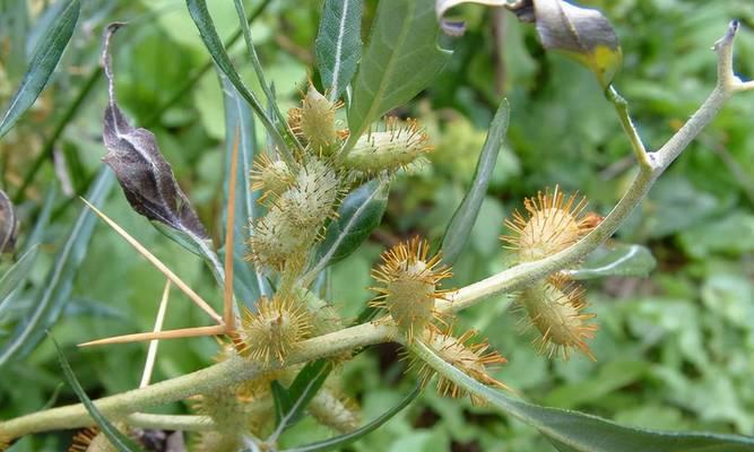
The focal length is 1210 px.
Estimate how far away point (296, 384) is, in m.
0.155
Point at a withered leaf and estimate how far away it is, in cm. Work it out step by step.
Position in the image: (143, 165)
Opposite edges: (106, 29), (181, 231)
Size in the image = √((181 - 106)² + (231 - 29)²) = 215 px
Physical size ≈ 2.6 cm
Depth = focal length × physical size / size in the image = 1210 × 2.6 / 215 = 14.6 cm
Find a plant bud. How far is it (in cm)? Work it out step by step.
Position in the image: (388, 148)
Opposite edges: (343, 164), (426, 135)
Size in the image = √((426 - 343)² + (164 - 135)²) = 88 px
Physical size ≈ 1.0 cm
Depth = focal length × physical size / size in the image = 1210 × 1.0 / 88 = 13.8 cm
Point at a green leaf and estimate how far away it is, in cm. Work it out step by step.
Position in the image: (243, 194)
Opposite edges: (221, 72), (250, 305)
Size in the image = √((250 - 221)² + (305 - 72)²) = 235 px
Physical size ≈ 3.4 cm
Depth = focal length × physical size / size in the image = 1210 × 3.4 / 235 = 17.5 cm
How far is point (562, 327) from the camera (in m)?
0.145
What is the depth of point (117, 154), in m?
0.148
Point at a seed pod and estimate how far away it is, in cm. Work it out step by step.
Position in the image: (409, 285)
Opposite edges: (409, 340), (410, 240)
Size in the image = √((410 - 409)² + (340 - 240)²) = 100 px
Physical size ≈ 1.2 cm
Depth = focal length × physical size / size in the image = 1210 × 1.2 / 100 = 14.5 cm
